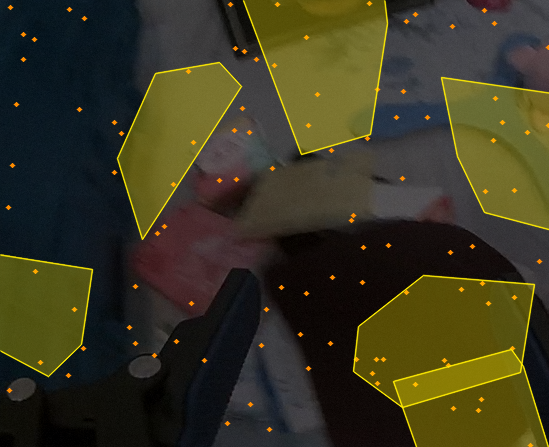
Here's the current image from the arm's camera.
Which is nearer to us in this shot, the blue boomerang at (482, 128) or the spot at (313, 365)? spot at (313, 365)
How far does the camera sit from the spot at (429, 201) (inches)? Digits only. 11.4
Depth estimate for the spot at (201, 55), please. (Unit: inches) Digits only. 22.6
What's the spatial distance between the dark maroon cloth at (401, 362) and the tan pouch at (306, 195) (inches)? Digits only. 5.6
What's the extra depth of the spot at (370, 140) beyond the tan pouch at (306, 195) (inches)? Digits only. 4.1
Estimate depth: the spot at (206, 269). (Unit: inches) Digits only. 13.4
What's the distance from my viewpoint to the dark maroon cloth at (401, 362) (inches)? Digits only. 11.2
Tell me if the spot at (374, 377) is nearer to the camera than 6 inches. No.
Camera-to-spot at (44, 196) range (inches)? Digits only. 9.9
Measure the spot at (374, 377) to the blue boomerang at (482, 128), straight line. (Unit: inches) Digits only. 10.6
